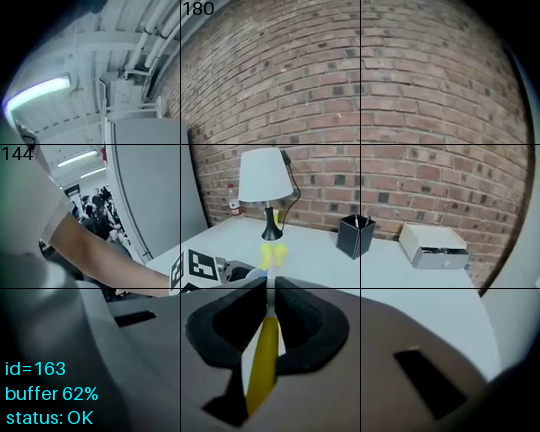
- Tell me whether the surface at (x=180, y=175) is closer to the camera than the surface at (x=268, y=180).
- No.
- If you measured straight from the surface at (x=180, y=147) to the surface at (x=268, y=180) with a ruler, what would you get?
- Around 79.5 cm.
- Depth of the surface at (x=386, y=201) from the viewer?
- Around 39.7 cm.
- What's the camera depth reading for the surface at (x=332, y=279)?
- Around 31.6 cm.
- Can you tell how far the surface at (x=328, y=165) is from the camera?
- Around 47.0 cm.
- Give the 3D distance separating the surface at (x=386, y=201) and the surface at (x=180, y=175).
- Around 117.0 cm.
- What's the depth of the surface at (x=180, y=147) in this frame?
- Around 72.8 cm.
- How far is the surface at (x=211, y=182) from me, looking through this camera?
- Around 88.3 cm.
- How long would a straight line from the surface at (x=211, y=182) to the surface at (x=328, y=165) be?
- Around 79.3 cm.
